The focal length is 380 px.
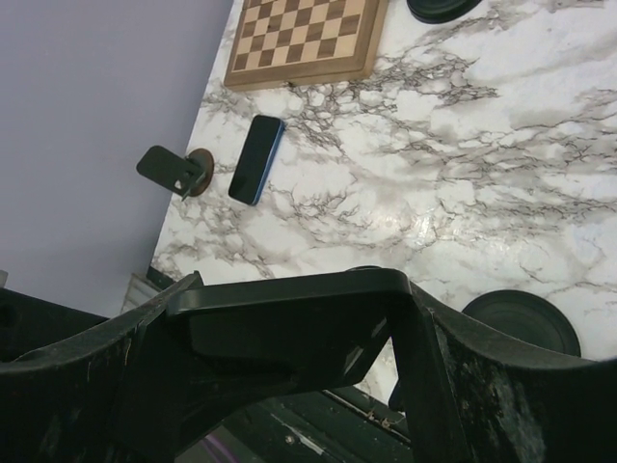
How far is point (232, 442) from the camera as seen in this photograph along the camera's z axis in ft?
1.81

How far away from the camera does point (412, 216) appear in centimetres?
45.8

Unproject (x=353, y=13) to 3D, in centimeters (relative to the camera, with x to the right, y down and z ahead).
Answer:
(6.0, -31.1, 53.2)

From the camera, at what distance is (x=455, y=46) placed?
46.3 cm

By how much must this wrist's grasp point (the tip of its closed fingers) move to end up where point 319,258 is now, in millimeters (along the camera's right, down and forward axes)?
(18, 15, 375)

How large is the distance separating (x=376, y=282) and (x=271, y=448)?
0.50 m

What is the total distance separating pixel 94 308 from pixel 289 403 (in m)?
0.46

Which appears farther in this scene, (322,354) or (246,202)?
(246,202)

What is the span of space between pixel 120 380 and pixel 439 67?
49.9 centimetres

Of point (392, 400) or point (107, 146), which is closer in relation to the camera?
point (392, 400)

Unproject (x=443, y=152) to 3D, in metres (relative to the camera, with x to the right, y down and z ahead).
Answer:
(0.158, -0.096, 0.448)

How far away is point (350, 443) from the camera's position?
17.86 inches

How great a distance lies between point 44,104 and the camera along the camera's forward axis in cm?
59.2

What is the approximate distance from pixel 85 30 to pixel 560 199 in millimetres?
724

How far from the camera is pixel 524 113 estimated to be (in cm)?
40.4

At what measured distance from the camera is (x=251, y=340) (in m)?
0.12

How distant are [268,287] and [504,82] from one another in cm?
43.6

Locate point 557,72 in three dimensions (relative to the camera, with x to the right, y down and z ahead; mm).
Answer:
(259, -169, 393)

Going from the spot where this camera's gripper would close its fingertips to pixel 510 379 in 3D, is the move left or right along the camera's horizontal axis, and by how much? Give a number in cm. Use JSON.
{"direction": "right", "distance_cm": 3.5}

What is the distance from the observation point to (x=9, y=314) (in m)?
0.13

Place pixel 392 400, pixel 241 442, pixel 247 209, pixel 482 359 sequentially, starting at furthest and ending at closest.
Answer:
pixel 247 209 > pixel 241 442 > pixel 392 400 > pixel 482 359

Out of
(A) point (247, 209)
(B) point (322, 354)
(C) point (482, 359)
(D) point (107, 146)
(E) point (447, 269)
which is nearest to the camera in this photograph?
(C) point (482, 359)

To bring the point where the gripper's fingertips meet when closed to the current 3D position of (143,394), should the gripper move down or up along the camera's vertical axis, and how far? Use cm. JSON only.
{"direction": "down", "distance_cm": 2.1}

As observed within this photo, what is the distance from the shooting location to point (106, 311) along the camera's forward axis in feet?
2.47

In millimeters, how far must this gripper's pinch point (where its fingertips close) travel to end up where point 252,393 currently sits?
54

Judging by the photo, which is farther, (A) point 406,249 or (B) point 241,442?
(B) point 241,442
